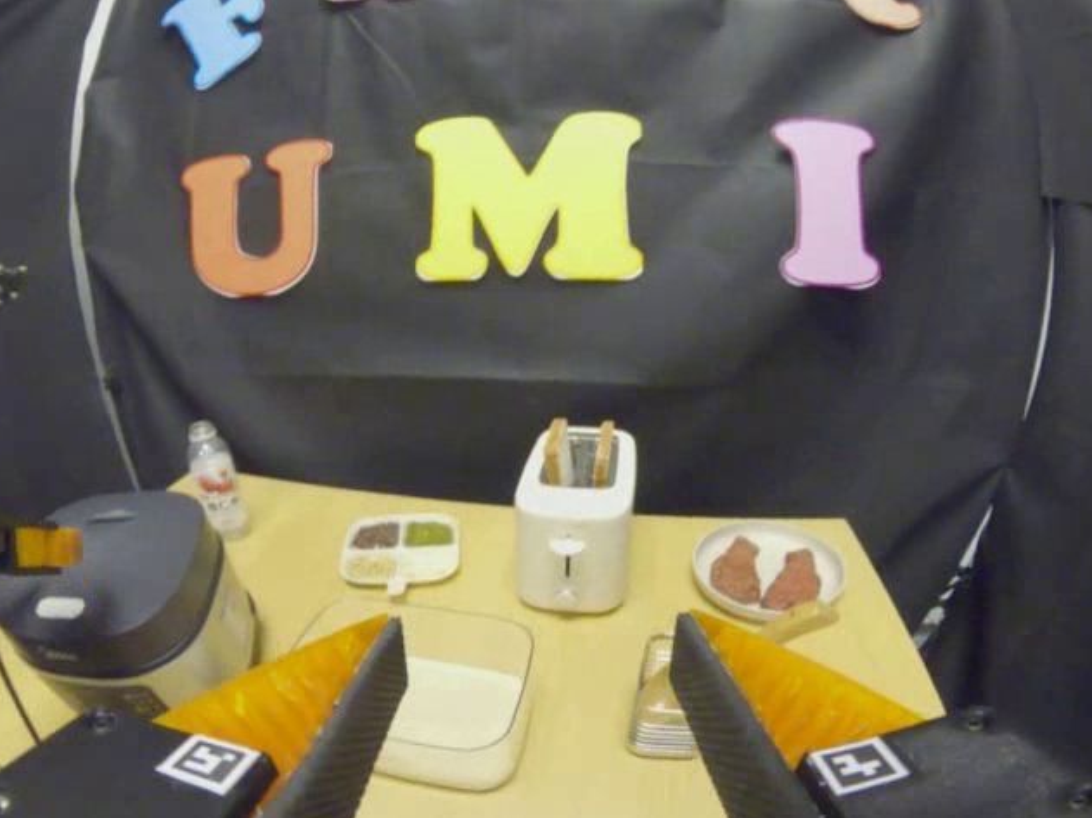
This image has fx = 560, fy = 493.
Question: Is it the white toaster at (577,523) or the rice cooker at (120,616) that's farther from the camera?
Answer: The white toaster

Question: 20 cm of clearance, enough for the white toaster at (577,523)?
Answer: Yes

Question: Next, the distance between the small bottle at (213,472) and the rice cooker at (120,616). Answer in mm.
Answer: 413 mm

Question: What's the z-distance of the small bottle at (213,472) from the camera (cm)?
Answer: 69.3 cm

